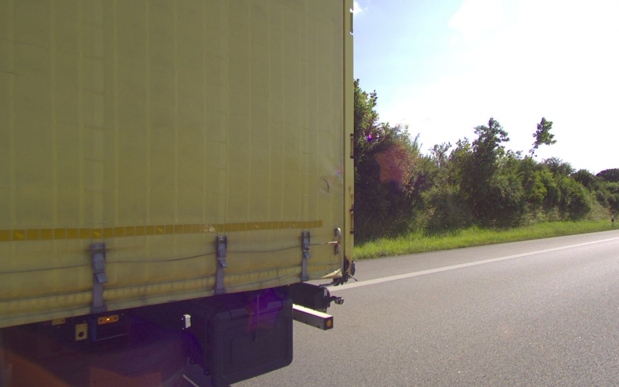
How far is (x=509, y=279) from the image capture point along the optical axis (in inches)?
331

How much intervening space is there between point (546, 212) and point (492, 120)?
36.7ft

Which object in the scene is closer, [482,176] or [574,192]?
[482,176]

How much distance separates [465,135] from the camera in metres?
32.6

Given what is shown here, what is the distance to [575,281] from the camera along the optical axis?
8.11 metres

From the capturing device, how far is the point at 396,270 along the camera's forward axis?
949 centimetres

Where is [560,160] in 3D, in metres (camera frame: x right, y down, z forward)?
(27.74, -3.53, 44.92)

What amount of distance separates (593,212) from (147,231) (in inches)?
1833

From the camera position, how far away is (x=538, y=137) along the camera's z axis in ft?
110

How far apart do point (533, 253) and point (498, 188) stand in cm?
1370

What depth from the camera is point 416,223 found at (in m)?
20.1

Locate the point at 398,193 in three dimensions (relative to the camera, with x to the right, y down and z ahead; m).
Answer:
(4.62, 0.00, 20.83)

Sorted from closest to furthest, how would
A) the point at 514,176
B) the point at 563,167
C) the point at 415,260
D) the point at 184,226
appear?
the point at 184,226 → the point at 415,260 → the point at 514,176 → the point at 563,167

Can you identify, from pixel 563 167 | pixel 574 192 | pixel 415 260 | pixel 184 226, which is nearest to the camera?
pixel 184 226

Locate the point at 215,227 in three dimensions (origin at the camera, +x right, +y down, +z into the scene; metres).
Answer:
(-0.56, 0.20, 2.36)

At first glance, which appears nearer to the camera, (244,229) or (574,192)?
(244,229)

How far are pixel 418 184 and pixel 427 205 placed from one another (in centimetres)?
167

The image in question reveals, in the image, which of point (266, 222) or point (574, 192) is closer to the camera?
point (266, 222)

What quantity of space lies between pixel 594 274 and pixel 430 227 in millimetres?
11632

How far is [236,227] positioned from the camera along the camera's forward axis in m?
2.44

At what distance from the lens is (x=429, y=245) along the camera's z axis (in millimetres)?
15030

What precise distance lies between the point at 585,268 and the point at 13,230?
11.5 meters

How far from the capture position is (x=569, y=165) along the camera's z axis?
4492cm
